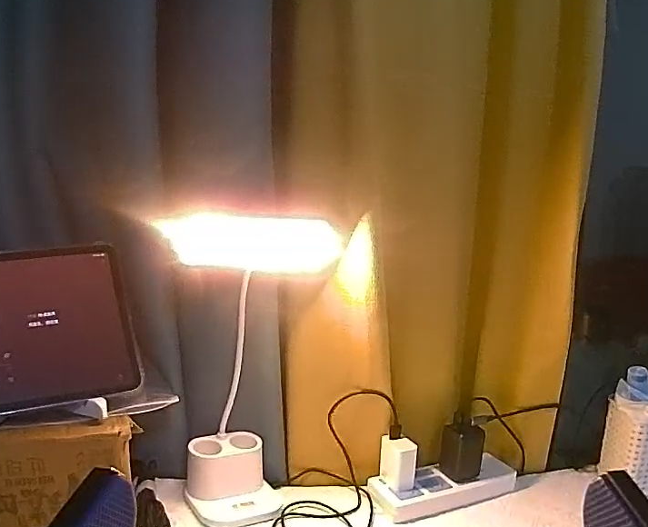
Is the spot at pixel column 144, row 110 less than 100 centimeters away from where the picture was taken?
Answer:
Yep
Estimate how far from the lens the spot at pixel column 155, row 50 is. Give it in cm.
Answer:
52.3
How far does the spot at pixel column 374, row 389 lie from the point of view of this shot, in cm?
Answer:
63.0
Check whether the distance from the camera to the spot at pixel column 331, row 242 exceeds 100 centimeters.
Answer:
Nope
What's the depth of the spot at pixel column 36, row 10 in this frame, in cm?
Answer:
52.8
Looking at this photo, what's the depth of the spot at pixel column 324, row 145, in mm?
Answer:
556
